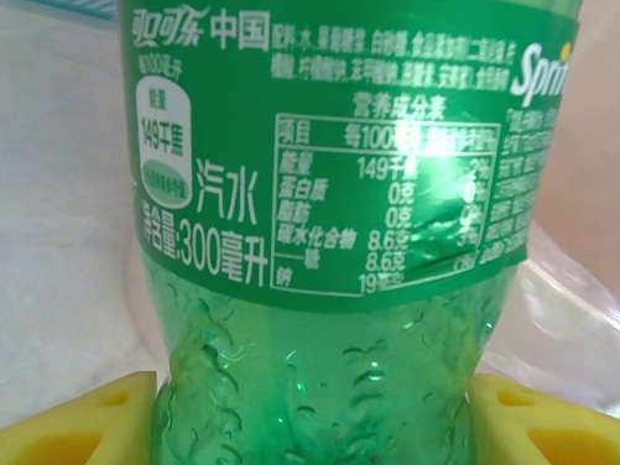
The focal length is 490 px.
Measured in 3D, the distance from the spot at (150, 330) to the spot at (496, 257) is 336 millimeters.
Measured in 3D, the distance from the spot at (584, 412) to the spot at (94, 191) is 377 millimeters.
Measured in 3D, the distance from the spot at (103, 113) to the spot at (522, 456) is 425 millimeters.
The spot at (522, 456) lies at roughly 66 millimeters from the camera.
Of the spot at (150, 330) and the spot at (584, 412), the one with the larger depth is the spot at (150, 330).
